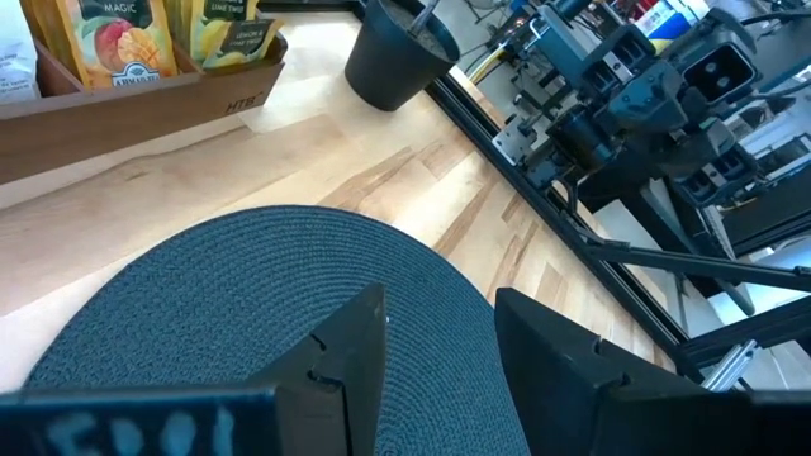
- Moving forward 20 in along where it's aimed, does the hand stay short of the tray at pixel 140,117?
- No.
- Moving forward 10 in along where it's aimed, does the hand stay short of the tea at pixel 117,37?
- No.
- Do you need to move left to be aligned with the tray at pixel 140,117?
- Yes.
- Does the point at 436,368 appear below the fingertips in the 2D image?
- Yes.
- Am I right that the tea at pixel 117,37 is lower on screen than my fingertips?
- No.
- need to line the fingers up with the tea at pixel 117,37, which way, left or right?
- Left.
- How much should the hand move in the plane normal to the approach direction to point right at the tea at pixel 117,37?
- 7.1 in to the left / 3.2 in up.
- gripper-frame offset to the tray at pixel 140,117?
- 7.1 in to the left / 1.4 in up / 6.6 in forward.
